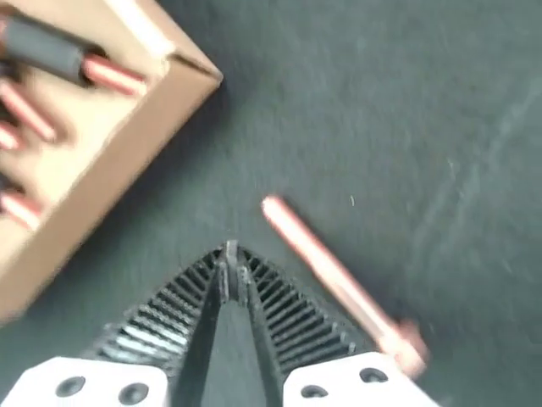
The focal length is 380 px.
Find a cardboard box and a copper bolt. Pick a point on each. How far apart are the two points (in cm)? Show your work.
Cardboard box: pixel (83, 198), depth ≈ 13.7 cm
Copper bolt: pixel (398, 341), depth ≈ 13.2 cm
Difference in the image plane ≈ 12.0 cm
Depth difference = 13.7 − 13.2 = 0.5 cm
Total distance = √(difference in the image plane² + depth difference²) = √(12.0² + 0.5²) = 12.0 cm
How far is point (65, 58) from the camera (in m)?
0.14
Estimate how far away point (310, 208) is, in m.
0.14
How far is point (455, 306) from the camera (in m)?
0.13
